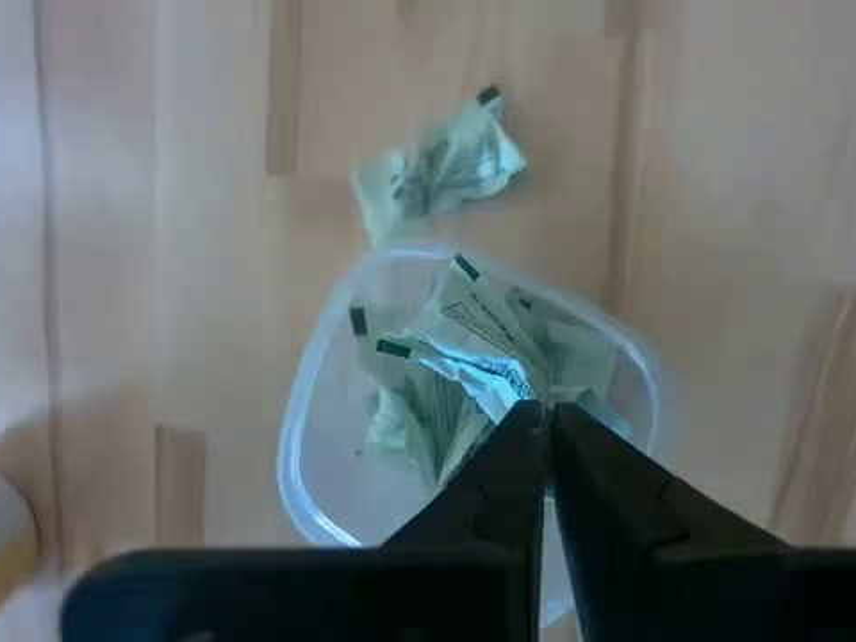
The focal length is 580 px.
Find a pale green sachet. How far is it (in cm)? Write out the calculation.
Pixel: (412, 184)
Opposite edges: (363, 209), (505, 133)
Apparent size = √((505 − 363)² + (209 − 133)²) = 161 px
Real size ≈ 5.2 cm
Distance = focal length × real size / apparent size = 580 × 5.2 / 161 = 18.7 cm
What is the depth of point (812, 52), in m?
0.16
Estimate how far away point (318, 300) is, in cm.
19.8
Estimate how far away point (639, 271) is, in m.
0.17
